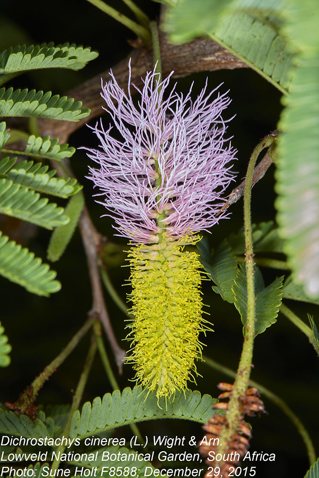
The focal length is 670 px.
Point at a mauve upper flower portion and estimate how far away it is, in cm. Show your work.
Location: (162, 157)
Edges: (158, 74), (168, 235)
Size in pixels = √((168 - 158)² + (235 - 74)²) = 161 px
Physical size ≈ 2.7 cm
Depth = focal length · physical size / size in pixels = 670 · 2.7 / 161 = 11.2 cm
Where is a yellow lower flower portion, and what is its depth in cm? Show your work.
Location: (166, 315)
Edges: (164, 395), (166, 239)
Size in pixels = √((166 - 164)² + (395 - 239)²) = 156 px
Physical size ≈ 2.5 cm
Depth = focal length · physical size / size in pixels = 670 · 2.5 / 156 = 10.7 cm
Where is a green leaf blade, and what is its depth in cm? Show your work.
Location: (138, 410)
Edges: (72, 418), (216, 400)
Size in pixels = √((216 - 72)² + (418 - 400)²) = 145 px
Physical size ≈ 2.5 cm
Depth = focal length · physical size / size in pixels = 670 · 2.5 / 145 = 11.6 cm
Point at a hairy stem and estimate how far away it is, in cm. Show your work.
Location: (249, 320)
Edges: (223, 452), (264, 139)
Size in pixels = √((264 - 223)² + (452 - 139)²) = 316 px
Physical size ≈ 4.4 cm
Depth = focal length · physical size / size in pixels = 670 · 4.4 / 316 = 9.3 cm
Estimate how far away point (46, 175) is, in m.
0.099
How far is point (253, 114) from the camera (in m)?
0.169
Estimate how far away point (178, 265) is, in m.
0.108
